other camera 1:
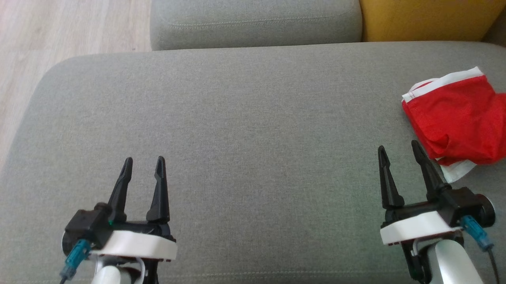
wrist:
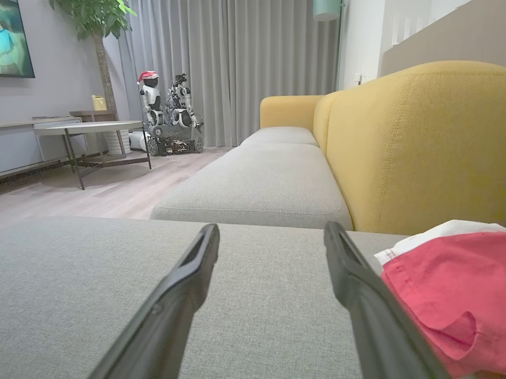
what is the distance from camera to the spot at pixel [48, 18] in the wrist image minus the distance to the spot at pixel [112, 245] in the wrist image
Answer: 225.2 centimeters, approximately.
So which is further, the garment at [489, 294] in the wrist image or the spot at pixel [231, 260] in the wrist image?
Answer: The spot at pixel [231, 260] in the wrist image, I'd say.
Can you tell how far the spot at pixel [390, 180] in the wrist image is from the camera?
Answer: Estimated at 54.8 centimeters.
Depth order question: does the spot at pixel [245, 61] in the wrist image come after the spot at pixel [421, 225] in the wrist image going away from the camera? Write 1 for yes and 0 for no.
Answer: 1
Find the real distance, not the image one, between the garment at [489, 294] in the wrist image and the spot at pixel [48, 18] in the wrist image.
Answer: I'd say 375.5 centimeters.
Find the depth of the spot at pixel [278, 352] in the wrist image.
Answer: Approximately 22.1 centimeters.
